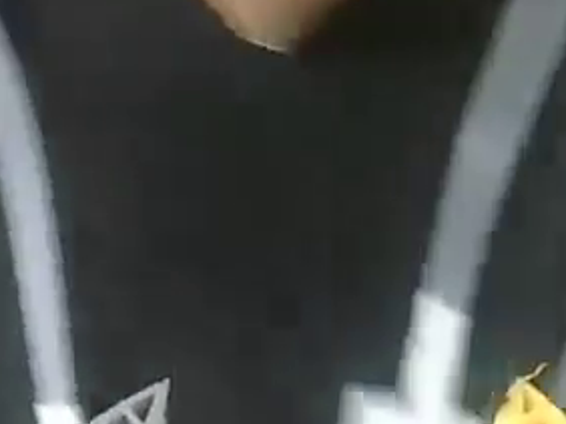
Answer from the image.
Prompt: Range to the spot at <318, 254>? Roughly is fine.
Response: Looks like 19 centimeters.

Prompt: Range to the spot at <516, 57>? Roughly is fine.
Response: Looks like 19 centimeters.

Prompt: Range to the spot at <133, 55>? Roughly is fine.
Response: Looks like 20 centimeters.

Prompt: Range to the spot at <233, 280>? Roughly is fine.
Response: Looks like 19 centimeters.

